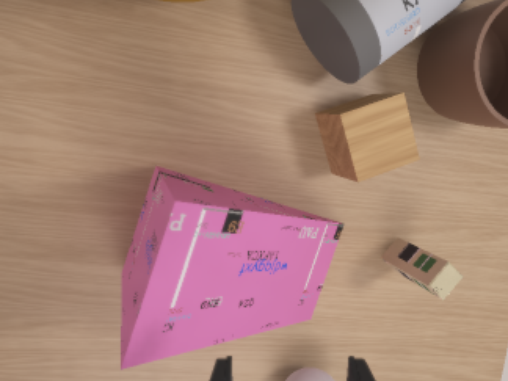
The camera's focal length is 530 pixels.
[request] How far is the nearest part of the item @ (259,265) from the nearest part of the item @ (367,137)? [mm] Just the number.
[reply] 29
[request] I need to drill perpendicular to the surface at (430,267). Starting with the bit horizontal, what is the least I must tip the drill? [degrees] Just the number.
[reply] 1
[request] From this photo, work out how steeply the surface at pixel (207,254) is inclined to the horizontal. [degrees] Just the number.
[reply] 44
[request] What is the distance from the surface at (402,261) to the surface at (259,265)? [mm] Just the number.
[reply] 116
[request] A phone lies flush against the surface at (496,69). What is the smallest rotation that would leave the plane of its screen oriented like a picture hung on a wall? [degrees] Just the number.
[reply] 90
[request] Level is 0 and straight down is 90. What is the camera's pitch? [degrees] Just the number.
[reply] 74
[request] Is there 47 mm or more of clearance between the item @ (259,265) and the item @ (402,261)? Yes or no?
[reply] no
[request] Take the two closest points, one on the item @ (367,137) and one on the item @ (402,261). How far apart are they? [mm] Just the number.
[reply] 58
